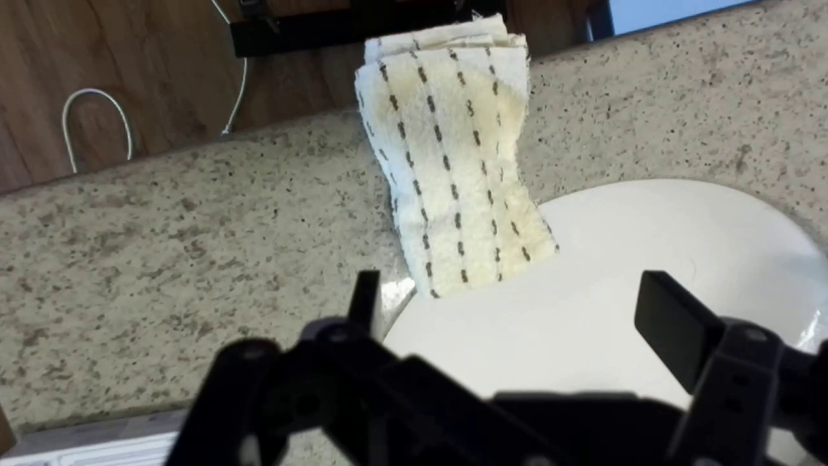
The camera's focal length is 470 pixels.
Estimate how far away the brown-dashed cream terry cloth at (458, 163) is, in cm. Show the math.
Real size ~ 15.9 cm
Opposite edges: (433, 28), (481, 286)
Apparent size = sqrt((481 - 433)**2 + (286 - 28)**2) = 262 px
Distance from the camera = focal length * real size / apparent size = 470 * 15.9 / 262 = 28.5 cm
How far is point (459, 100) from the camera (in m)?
0.28
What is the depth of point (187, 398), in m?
0.34
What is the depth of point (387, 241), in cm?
33.5
